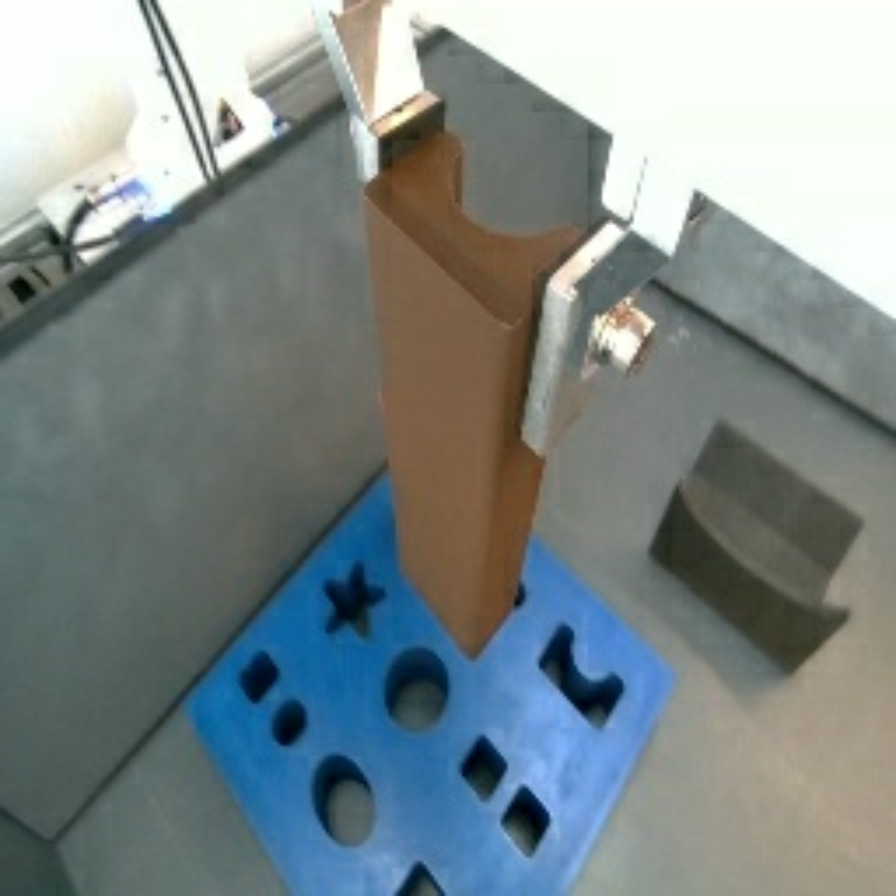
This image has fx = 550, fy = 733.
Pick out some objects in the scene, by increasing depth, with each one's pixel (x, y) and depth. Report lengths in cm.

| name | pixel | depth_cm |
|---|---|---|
| blue board with holes | [358, 743] | 34.2 |
| dark gray curved block | [761, 544] | 44.5 |

